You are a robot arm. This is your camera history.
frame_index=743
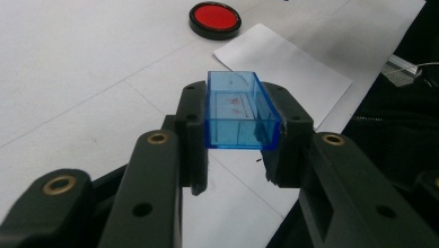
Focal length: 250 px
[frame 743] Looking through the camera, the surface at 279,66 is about 300 mm away.
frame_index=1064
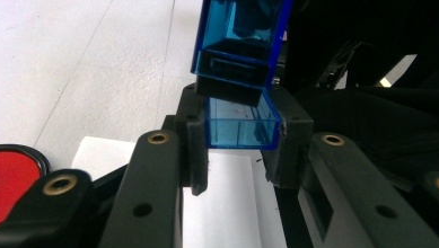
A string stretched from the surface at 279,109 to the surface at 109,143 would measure 162 mm.
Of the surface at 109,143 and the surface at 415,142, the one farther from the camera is the surface at 415,142.
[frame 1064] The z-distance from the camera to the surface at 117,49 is 295 mm.
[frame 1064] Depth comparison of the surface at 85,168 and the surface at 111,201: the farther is the surface at 85,168.
